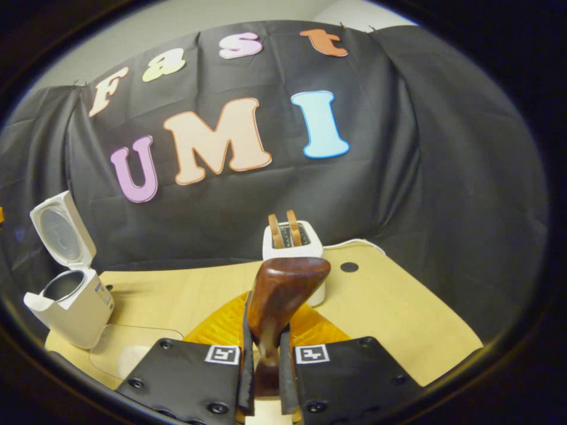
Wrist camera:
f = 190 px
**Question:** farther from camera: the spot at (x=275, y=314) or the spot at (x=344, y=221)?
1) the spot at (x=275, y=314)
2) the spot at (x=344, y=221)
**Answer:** 2) the spot at (x=344, y=221)

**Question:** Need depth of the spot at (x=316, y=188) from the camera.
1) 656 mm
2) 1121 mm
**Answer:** 1) 656 mm

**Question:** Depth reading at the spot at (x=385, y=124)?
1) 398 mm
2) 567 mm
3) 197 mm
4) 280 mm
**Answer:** 2) 567 mm

